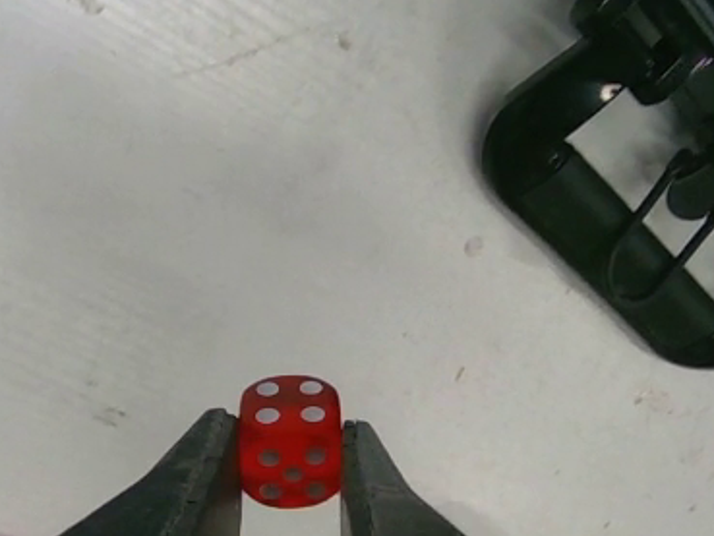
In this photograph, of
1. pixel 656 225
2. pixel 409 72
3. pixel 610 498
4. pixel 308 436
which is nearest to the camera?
pixel 308 436

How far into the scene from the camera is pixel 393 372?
0.278m

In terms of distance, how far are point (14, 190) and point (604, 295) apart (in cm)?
18.6

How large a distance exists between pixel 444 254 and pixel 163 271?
3.51 inches

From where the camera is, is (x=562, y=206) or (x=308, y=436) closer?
(x=308, y=436)

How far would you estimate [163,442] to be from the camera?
25.9cm

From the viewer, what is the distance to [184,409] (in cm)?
25.9

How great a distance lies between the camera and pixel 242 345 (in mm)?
259

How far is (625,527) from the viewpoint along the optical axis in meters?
0.328

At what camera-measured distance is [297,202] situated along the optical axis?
25.3cm

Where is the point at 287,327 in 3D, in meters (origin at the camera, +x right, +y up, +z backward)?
(-0.022, -0.019, -0.262)

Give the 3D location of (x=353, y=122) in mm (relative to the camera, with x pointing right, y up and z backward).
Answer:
(-1, 42, -252)

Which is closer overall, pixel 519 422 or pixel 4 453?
pixel 4 453

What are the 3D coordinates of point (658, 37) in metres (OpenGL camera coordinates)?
(0.079, 0.060, -0.230)

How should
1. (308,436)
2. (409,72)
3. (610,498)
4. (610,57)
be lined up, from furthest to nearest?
1. (610,498)
2. (409,72)
3. (610,57)
4. (308,436)

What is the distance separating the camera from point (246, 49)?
237 mm

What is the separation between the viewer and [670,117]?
0.907ft

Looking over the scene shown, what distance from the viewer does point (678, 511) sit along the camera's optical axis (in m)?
0.335

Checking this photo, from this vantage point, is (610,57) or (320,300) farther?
(320,300)

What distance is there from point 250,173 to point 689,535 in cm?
23.5

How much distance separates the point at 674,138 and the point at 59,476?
22.4cm

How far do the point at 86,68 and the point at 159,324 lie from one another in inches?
2.95

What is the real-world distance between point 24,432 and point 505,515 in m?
0.174
